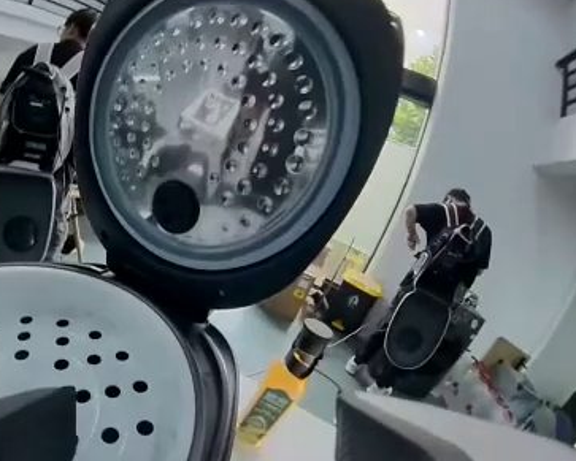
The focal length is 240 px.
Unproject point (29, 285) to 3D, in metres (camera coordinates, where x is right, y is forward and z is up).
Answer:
(-0.213, 0.121, -0.038)

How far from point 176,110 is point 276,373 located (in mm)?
279

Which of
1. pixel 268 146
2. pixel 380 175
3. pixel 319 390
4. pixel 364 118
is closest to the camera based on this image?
pixel 364 118

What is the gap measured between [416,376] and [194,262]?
2.206m

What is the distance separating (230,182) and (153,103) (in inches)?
3.90

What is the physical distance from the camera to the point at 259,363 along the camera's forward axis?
4.731 ft

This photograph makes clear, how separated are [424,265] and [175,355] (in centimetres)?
162.6

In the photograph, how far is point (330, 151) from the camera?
0.154 meters

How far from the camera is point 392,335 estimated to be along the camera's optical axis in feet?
5.240

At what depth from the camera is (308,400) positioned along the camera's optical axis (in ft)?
4.289

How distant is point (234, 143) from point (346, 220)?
2.790 metres

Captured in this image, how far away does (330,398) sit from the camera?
1.400m

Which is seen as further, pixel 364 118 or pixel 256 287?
pixel 256 287

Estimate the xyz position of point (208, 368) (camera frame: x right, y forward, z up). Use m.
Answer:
(-0.053, 0.149, -0.100)

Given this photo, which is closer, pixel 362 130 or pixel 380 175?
pixel 362 130

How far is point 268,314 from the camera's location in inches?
82.21

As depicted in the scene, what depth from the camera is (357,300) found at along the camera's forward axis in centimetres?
224.2

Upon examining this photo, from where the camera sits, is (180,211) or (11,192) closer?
(180,211)

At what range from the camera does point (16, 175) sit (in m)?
0.537

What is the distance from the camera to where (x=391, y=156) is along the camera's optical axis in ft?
8.889

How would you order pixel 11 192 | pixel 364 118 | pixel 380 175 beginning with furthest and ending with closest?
pixel 380 175 → pixel 11 192 → pixel 364 118

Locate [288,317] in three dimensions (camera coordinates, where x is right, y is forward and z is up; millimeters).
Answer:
(26, 2133, -786)

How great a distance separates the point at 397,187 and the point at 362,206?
42.5 centimetres
